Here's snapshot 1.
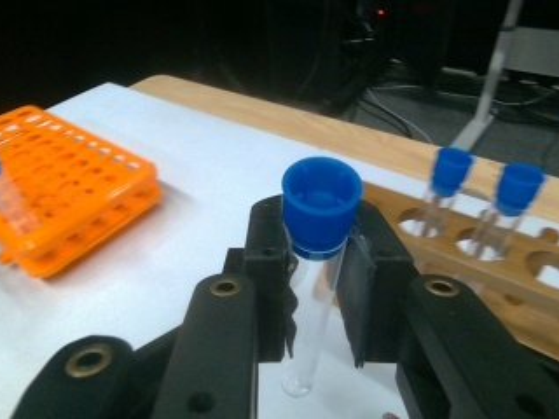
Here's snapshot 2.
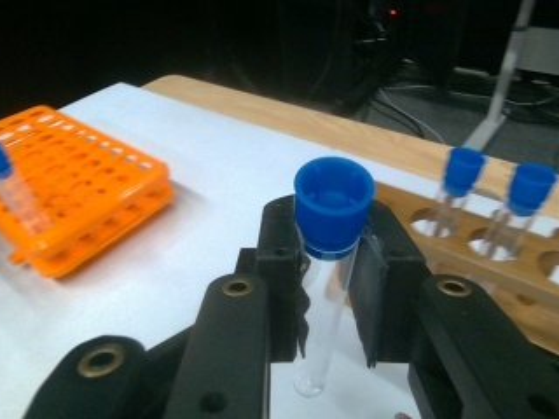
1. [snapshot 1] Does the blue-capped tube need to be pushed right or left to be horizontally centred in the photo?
left
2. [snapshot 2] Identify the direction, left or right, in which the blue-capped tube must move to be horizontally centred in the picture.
left
